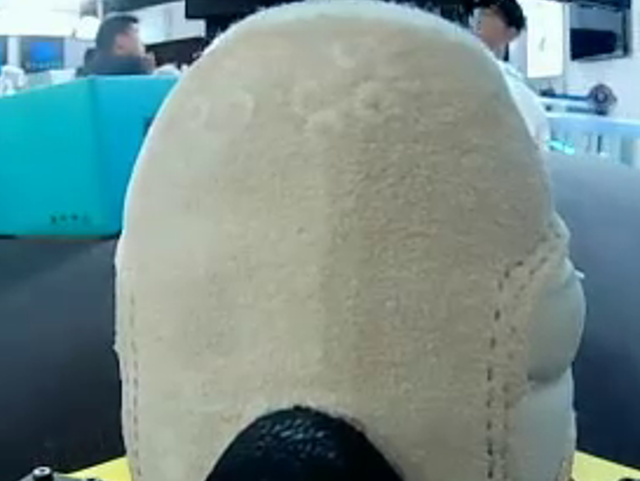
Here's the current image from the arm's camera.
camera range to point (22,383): 192mm.
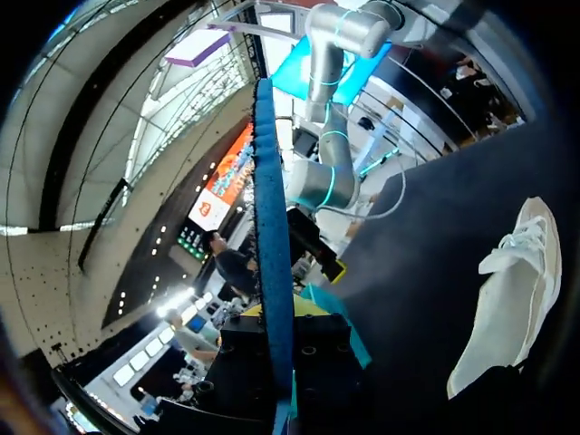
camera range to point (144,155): 4065mm.
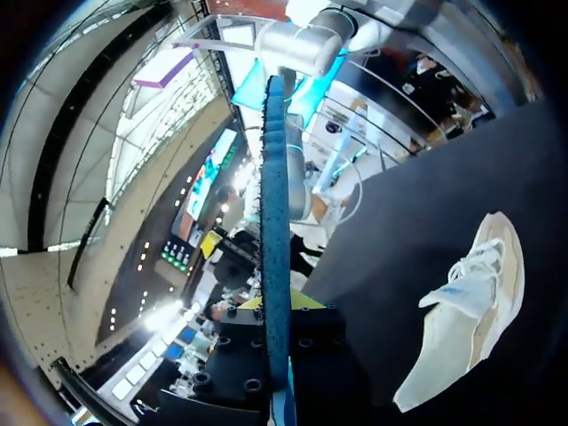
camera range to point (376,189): 714mm.
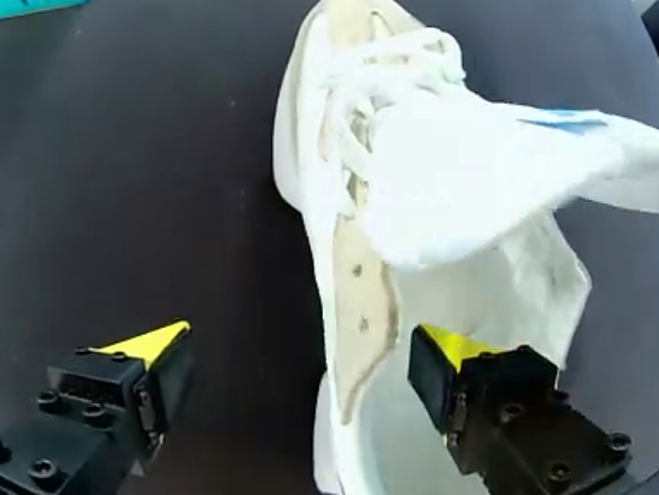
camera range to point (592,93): 244mm.
